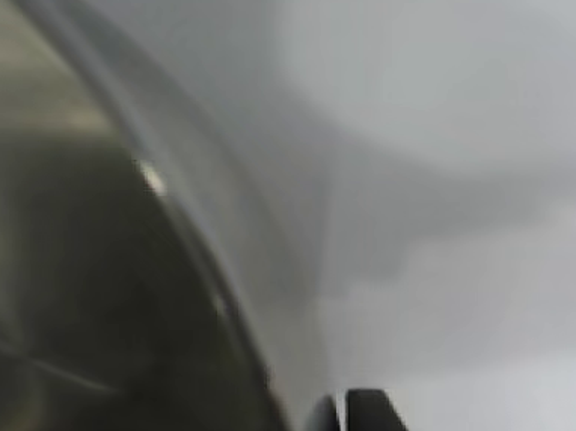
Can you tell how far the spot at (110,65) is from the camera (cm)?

Roughly 18.7 centimeters.

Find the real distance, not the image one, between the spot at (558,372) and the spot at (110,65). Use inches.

Roughly 4.9 inches.

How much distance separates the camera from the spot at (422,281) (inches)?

Roughly 6.8 inches.

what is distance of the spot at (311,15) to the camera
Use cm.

Roughly 17.5 centimeters.

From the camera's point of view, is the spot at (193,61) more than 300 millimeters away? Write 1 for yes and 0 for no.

0

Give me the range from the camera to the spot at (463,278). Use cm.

Roughly 17.0 centimeters.

